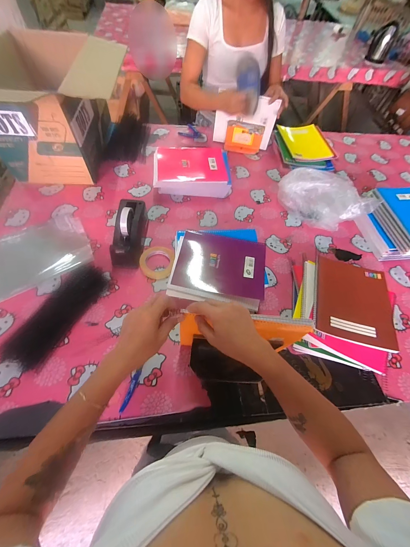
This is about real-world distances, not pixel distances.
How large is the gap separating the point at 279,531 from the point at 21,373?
0.596 metres

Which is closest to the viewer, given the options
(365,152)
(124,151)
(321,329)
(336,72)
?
(321,329)

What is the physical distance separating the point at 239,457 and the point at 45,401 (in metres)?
0.473

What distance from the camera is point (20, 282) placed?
64.1cm

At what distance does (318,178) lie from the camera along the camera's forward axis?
84.5 cm

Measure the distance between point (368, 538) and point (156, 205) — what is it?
0.867 m

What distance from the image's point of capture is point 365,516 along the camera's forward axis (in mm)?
223

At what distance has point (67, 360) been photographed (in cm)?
54.7

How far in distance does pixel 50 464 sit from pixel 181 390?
28.5 centimetres

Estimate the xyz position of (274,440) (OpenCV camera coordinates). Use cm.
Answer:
(25.2, 60.9, 81.5)

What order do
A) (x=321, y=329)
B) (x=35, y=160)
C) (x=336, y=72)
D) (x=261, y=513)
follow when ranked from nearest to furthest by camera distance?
(x=261, y=513)
(x=321, y=329)
(x=35, y=160)
(x=336, y=72)

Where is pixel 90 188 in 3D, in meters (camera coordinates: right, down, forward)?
(-0.441, -0.327, 0.860)

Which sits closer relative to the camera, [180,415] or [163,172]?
[180,415]

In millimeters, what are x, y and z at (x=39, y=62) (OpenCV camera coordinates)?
(-668, -850, 903)

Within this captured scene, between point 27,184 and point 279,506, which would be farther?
point 27,184

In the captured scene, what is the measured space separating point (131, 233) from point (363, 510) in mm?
686

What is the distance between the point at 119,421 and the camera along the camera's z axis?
499 millimetres

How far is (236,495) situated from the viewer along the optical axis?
24.1cm

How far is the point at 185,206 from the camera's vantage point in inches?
33.38

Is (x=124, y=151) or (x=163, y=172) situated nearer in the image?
(x=163, y=172)

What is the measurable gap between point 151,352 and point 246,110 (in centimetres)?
96.8

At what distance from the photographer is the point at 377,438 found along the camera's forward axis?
4.513 feet

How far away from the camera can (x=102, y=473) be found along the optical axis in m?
1.148
